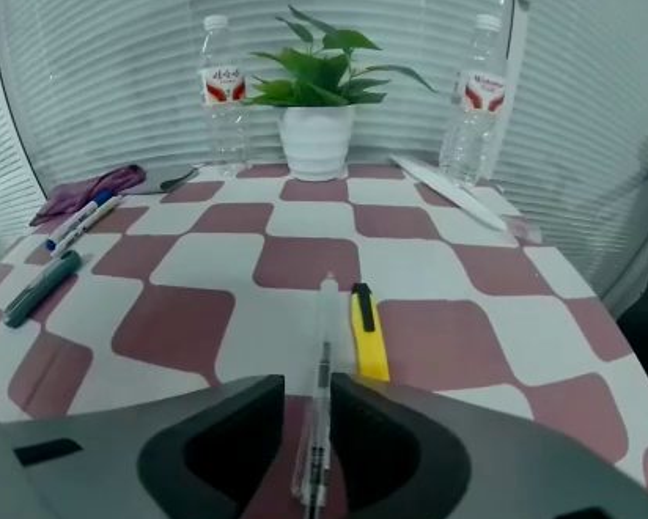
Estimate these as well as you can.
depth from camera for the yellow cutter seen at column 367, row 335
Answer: Depth: 5.2 in.
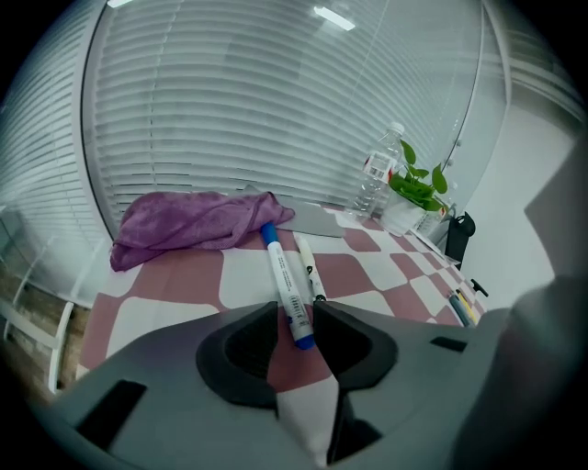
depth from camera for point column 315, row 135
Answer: Depth: 10.0 in.
